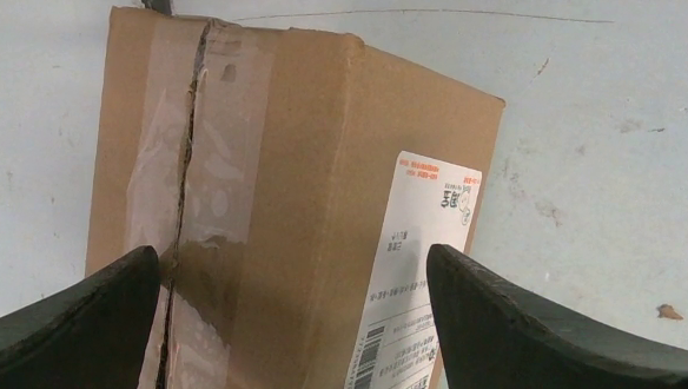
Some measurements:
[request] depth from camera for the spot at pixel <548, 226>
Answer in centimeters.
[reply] Approximately 21.0 cm.
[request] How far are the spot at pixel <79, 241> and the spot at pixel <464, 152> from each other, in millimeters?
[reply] Approximately 305 mm.
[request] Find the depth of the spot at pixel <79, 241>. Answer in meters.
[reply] Approximately 0.367 m.
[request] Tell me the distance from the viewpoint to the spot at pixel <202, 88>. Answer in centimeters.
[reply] Approximately 13.9 cm.
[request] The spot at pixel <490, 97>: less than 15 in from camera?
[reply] Yes.
